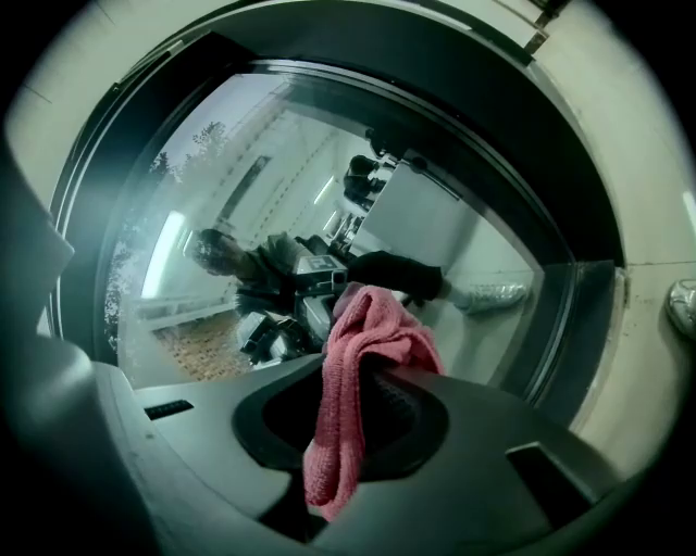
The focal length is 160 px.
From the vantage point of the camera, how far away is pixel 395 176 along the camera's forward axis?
2.904ft

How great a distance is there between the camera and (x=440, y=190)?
0.891 meters

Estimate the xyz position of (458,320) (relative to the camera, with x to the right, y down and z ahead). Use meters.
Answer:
(0.477, 0.186, 0.599)

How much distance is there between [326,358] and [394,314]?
0.050m

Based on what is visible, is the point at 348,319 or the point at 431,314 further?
the point at 431,314

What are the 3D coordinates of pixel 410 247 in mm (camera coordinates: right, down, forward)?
(360, -164, 859)

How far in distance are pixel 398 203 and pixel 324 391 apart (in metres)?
0.980

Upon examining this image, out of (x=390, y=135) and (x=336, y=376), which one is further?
(x=390, y=135)

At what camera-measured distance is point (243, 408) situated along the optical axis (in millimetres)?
41

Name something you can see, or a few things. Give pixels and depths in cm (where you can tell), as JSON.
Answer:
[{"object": "pink cloth", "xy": [368, 345], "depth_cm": 9.2}, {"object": "window glass", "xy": [262, 184]}]

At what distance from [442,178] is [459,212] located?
0.902 m

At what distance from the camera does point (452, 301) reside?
518 millimetres

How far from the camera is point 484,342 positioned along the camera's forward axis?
430mm

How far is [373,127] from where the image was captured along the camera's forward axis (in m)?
0.205

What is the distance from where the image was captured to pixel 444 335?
2.077ft

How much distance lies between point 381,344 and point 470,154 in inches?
10.47

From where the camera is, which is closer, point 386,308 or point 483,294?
point 386,308

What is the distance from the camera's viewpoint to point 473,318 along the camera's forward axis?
1.730ft
